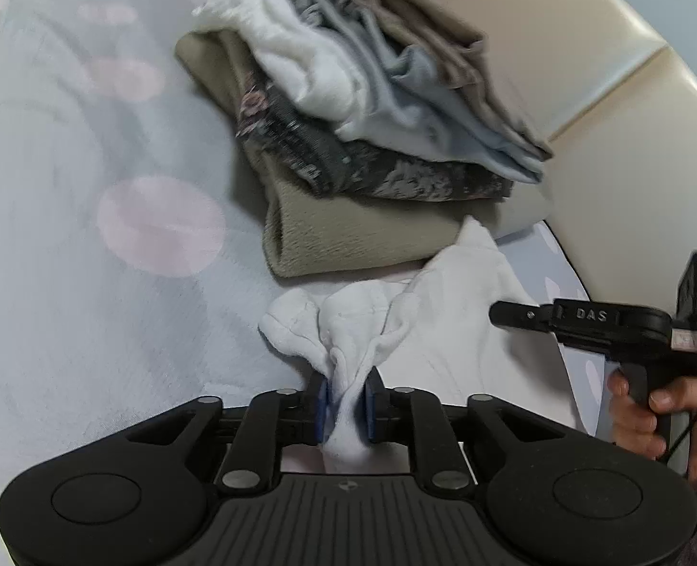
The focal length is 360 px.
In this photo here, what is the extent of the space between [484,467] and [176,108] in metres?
0.274

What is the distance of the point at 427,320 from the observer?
0.204 meters

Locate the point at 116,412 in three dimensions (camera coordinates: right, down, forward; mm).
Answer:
(-89, 49, 107)

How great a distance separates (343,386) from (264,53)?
0.617ft

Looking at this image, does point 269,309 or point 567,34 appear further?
point 567,34

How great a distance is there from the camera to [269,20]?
0.172 metres

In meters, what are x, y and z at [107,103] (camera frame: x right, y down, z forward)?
(-0.165, -0.124, 0.177)

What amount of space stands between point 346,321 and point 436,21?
156mm

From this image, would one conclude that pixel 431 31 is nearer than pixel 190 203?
Yes

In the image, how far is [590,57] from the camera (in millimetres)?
507

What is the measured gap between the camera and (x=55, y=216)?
0.126m

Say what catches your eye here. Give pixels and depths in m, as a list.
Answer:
- bed (82, 267): 0.126 m
- cream padded headboard (622, 128): 0.514 m

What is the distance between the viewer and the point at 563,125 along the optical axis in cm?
60.1

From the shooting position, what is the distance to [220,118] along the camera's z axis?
0.773 ft

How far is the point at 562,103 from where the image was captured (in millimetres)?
587

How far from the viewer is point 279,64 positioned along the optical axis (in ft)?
0.541

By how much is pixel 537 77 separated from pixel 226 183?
2.465ft

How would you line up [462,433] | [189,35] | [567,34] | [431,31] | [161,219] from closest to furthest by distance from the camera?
[462,433] → [431,31] → [161,219] → [189,35] → [567,34]
